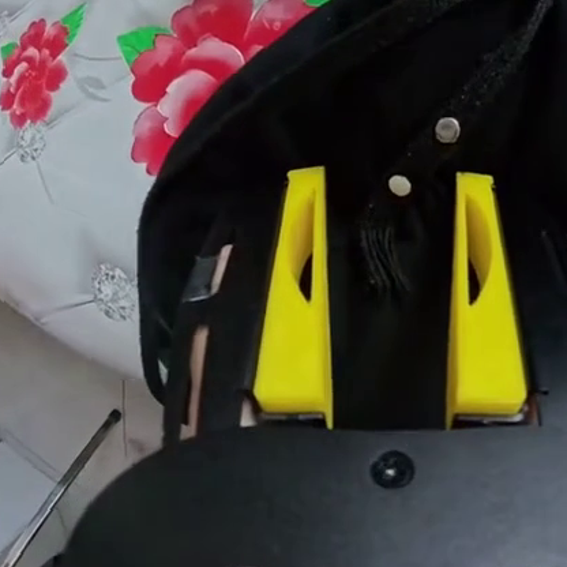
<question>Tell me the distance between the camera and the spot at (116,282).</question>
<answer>about 28.1 centimetres</answer>
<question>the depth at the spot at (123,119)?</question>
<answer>about 25.7 centimetres</answer>
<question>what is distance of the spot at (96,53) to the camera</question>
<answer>about 25.5 centimetres</answer>
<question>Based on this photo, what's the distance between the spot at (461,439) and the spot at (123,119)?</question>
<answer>about 28.5 centimetres</answer>
